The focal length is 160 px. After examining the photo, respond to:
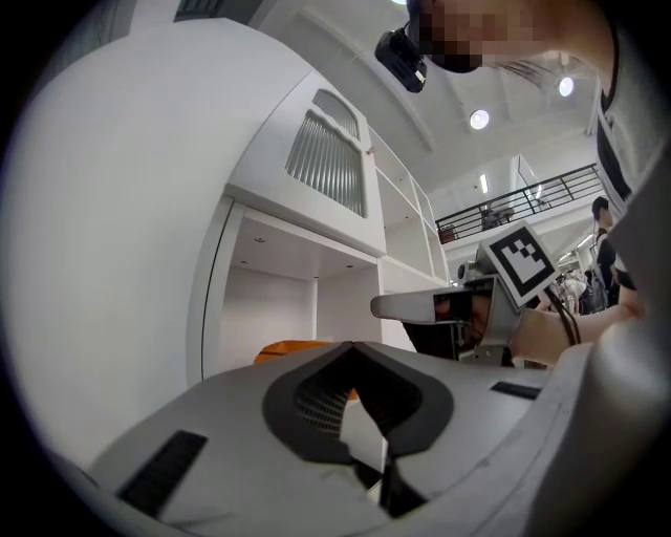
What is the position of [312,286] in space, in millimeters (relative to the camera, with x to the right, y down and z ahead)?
(-80, 55, 461)

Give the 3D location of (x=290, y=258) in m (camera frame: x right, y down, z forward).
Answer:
(-0.094, -0.019, 0.296)

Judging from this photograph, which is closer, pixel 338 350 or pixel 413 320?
pixel 338 350

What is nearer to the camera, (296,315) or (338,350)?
(338,350)

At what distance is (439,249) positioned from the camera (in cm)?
83.8

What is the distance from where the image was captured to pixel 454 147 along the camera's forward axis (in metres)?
2.51

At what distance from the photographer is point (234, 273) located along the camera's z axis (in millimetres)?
321

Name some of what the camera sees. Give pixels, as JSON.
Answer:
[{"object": "pack", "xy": [285, 349]}]

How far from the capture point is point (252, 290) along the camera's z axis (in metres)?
0.34

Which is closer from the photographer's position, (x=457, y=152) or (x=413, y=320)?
(x=413, y=320)

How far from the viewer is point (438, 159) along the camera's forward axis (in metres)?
2.88

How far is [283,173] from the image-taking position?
190mm

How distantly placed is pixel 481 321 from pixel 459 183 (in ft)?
16.13

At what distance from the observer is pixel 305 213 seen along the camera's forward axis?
209mm

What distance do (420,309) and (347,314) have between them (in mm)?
221

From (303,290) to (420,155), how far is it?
410.9cm

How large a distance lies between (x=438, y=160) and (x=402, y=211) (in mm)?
3772

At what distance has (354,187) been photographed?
312 mm
